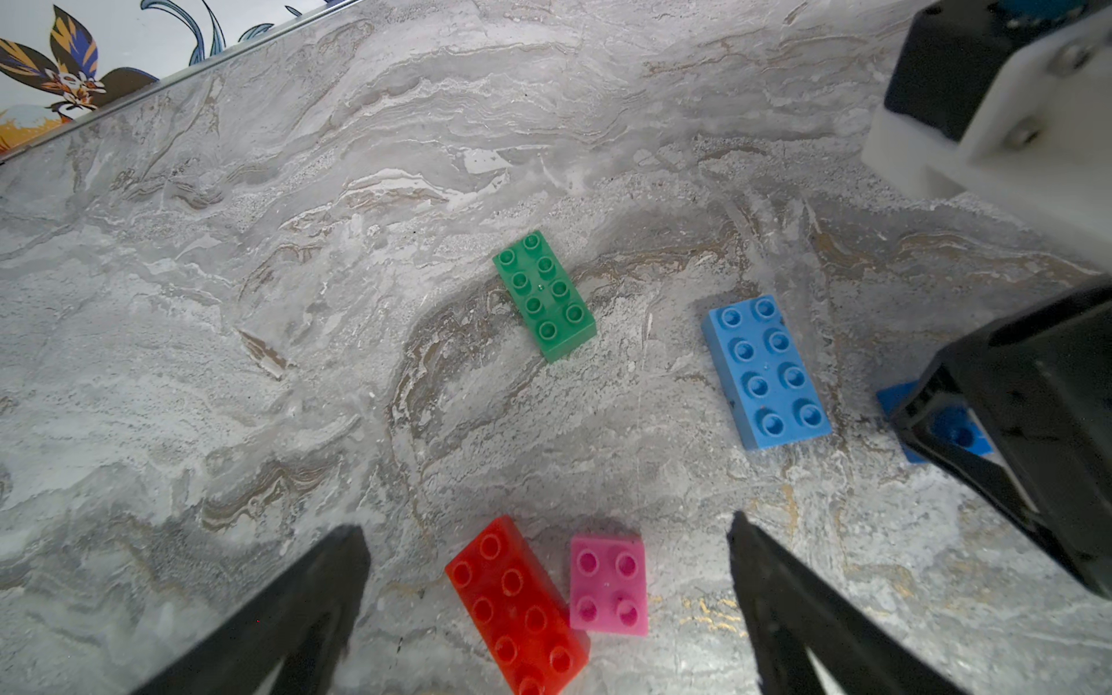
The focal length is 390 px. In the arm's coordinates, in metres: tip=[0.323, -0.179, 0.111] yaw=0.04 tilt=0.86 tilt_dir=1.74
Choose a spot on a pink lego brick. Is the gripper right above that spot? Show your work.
Pink lego brick: at (608, 560)
Going straight down, the gripper lands at: (580, 521)
Gap right in the image ≈ 0.012 m
Gap up in the image ≈ -0.014 m
Image right, in the arm's axes = (cos(yaw), sin(yaw)) = (cos(0.04), sin(0.04)) = (0.999, 0.040)
Image up, in the arm's axes = (-sin(yaw), cos(yaw)) = (-0.040, 0.999)
Move = gap right × image right + gap up × image up = 0.012 × (0.999, 0.040) + (-0.014) × (-0.040, 0.999) = (0.013, -0.014) m
Goal = tip + move = (0.323, -0.179) + (0.013, -0.014) = (0.336, -0.193) m
Length of the move = √(0.013² + (-0.014)²) = 0.019 m
Lined up (within 0.02 m)? 0.019 < 0.02, so yes
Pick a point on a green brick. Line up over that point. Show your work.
Green brick: at (558, 317)
Going straight down, the gripper lands at: (580, 521)
Gap right in the image ≈ -0.007 m
Gap up in the image ≈ 0.093 m
Image right, in the arm's axes = (cos(yaw), sin(yaw)) = (cos(0.04), sin(0.04)) = (0.999, 0.040)
Image up, in the arm's axes = (-sin(yaw), cos(yaw)) = (-0.040, 0.999)
Move = gap right × image right + gap up × image up = -0.007 × (0.999, 0.040) + 0.093 × (-0.040, 0.999) = (-0.011, 0.093) m
Goal = tip + move = (0.323, -0.179) + (-0.011, 0.093) = (0.312, -0.086) m
Length of the move = √((-0.011)² + 0.093²) = 0.094 m
Lined up already (within 0.02 m)? 0.094 ≥ 0.02, so no
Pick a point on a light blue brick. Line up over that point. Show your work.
Light blue brick: at (762, 372)
Going straight down, the gripper lands at: (580, 521)
Gap right in the image ≈ 0.087 m
Gap up in the image ≈ 0.060 m
Image right, in the arm's axes = (cos(yaw), sin(yaw)) = (cos(0.04), sin(0.04)) = (0.999, 0.040)
Image up, in the arm's axes = (-sin(yaw), cos(yaw)) = (-0.040, 0.999)
Move = gap right × image right + gap up × image up = 0.087 × (0.999, 0.040) + 0.060 × (-0.040, 0.999) = (0.085, 0.063) m
Goal = tip + move = (0.323, -0.179) + (0.085, 0.063) = (0.408, -0.116) m
Length of the move = √(0.085² + 0.063²) = 0.106 m
Lined up already (within 0.02 m)? 0.106 ≥ 0.02, so no
